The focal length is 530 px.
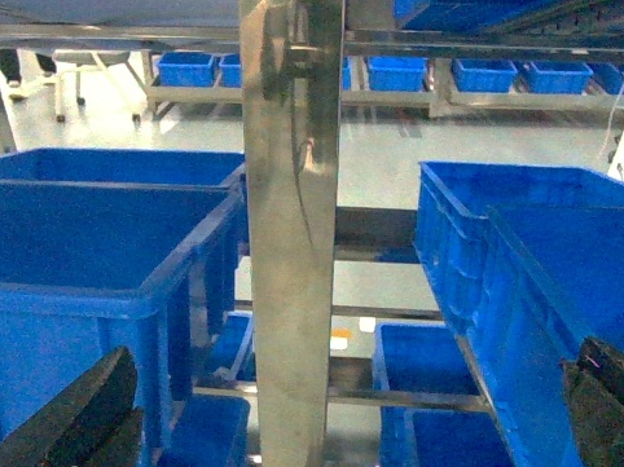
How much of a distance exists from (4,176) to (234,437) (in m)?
0.602

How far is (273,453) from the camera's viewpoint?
29.0 centimetres

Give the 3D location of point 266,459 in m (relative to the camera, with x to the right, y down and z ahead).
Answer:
(-0.026, 0.130, 0.295)

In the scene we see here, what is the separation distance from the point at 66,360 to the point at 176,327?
0.315 ft

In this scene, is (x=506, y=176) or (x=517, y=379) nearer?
(x=517, y=379)

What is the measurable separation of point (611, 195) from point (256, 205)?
830 mm

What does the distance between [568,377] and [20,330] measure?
0.374 m

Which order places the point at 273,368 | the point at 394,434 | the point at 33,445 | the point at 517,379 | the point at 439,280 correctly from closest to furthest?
the point at 33,445 → the point at 273,368 → the point at 517,379 → the point at 439,280 → the point at 394,434

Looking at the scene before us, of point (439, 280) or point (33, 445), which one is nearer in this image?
point (33, 445)

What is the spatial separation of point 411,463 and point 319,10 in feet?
2.554

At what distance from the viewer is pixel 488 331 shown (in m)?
0.555

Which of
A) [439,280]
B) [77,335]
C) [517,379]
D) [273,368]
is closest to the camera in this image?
[273,368]

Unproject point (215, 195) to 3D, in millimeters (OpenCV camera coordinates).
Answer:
(-121, -47, 657)

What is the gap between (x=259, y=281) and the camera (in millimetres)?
234

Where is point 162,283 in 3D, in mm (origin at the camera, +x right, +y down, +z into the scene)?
(-107, 36, 373)

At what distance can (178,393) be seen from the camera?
48.6 cm

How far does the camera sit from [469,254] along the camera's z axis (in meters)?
0.624

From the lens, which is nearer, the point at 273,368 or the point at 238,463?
the point at 273,368

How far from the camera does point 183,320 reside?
1.542 ft

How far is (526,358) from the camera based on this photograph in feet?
1.454

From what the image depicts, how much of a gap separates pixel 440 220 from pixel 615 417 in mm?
683

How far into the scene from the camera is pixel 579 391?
98 mm

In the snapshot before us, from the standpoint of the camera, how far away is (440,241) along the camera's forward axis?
753mm
